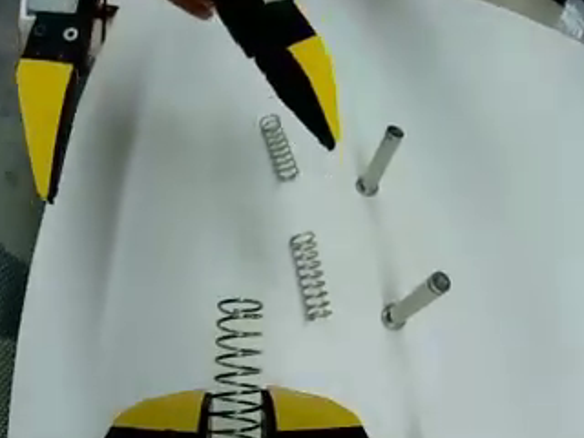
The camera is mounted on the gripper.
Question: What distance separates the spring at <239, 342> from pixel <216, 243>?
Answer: 6.2 centimetres.

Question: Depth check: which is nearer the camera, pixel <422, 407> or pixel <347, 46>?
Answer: Pixel <422, 407>.

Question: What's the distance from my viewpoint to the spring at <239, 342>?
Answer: 20.2 centimetres.

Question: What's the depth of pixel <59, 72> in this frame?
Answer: 10.8 centimetres.

